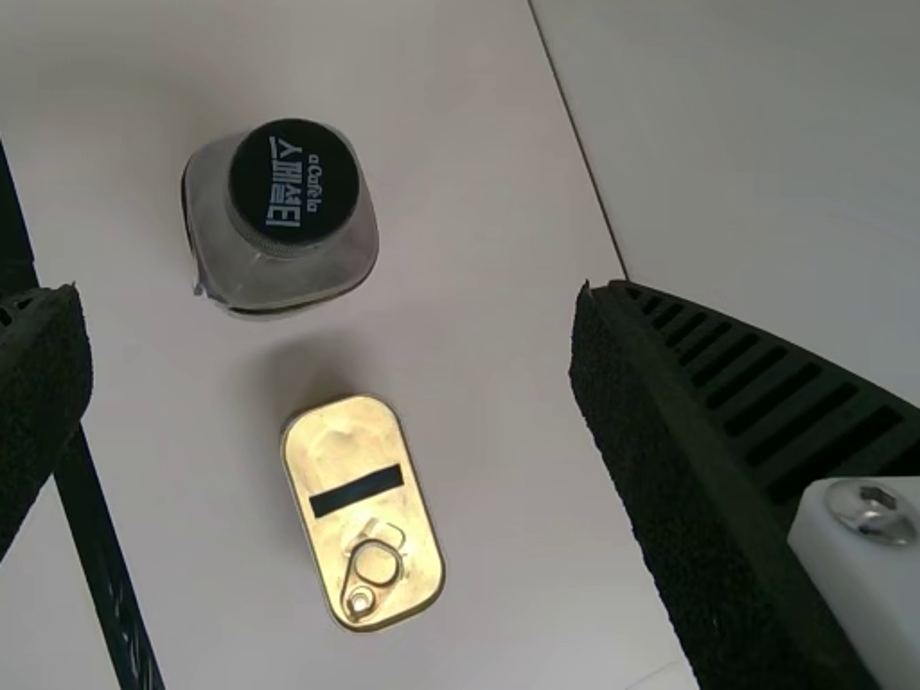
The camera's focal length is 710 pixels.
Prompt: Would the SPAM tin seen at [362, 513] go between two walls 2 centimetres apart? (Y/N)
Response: N

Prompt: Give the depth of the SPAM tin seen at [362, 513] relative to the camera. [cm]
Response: 32 centimetres

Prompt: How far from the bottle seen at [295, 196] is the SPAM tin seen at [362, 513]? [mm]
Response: 171 millimetres

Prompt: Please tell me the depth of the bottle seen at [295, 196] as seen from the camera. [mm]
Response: 207 millimetres

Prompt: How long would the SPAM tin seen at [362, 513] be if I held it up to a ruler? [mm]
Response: 100 millimetres

